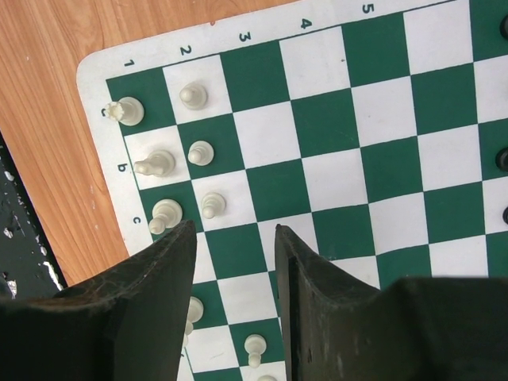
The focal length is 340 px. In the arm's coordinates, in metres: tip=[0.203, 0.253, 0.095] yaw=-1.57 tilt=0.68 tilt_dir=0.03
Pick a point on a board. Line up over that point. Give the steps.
Board: at (361, 115)
Where the gripper would land: (242, 192)
Gap right in the image ≈ 0.075 m
Gap up in the image ≈ 0.049 m
Image right, in the arm's axes = (cos(yaw), sin(yaw)) = (cos(-1.57), sin(-1.57)) = (0.001, -1.000)
Image up, in the arm's axes = (-sin(yaw), cos(yaw)) = (1.000, 0.001)
Move = gap right × image right + gap up × image up = 0.075 × (0.001, -1.000) + 0.049 × (1.000, 0.001) = (0.049, -0.075) m
New position = tip + move = (0.203, 0.253) + (0.049, -0.075) = (0.252, 0.178) m
Distance to move = √(0.049² + (-0.075)²) = 0.090 m
Lined up already (within 0.02 m)? 0.090 ≥ 0.02, so no
